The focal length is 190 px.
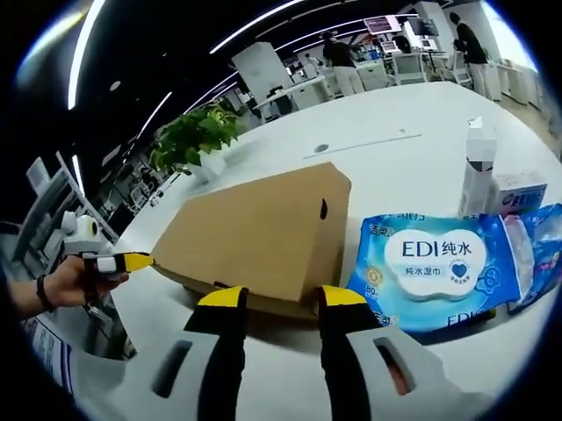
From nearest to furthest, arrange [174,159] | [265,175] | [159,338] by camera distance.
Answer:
[159,338] < [265,175] < [174,159]

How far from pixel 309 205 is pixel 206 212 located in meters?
0.15

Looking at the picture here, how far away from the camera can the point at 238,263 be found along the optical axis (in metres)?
0.14

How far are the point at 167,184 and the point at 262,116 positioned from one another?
3625 millimetres

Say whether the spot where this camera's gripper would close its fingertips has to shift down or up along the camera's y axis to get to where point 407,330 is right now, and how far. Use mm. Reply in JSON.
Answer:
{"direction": "down", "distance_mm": 39}

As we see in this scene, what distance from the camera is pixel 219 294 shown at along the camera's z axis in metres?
0.09

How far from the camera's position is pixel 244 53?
3954 millimetres

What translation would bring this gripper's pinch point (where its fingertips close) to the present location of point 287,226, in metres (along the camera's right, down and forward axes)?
(-0.007, -0.040, 0.019)

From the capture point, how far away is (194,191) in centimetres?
70.7

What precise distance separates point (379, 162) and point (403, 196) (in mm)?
104

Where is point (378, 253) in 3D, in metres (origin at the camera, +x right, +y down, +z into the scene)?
(0.090, 0.042, 0.151)

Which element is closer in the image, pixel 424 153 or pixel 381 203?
pixel 381 203

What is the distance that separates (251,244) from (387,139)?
1.208 feet

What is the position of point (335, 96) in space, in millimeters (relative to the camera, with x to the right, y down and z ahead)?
(853, -1757, 2475)

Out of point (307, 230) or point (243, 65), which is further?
point (243, 65)

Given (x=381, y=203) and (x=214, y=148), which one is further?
(x=214, y=148)

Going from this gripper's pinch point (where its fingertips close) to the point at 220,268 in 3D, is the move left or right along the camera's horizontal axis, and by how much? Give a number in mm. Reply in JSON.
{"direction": "left", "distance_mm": 65}

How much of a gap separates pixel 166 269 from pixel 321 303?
8.06 inches

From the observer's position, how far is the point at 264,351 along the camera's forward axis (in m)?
0.16

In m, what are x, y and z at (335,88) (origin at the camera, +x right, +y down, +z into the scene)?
(0.823, -1.860, 2.365)

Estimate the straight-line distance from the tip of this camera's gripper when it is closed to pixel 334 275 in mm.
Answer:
30

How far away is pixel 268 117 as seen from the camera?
4.34 metres

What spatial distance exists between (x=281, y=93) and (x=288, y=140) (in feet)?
9.87

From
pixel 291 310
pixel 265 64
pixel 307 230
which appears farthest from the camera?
pixel 265 64

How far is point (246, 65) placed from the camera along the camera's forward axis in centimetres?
424.3

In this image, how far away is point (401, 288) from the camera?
0.12 meters

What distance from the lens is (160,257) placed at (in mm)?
228
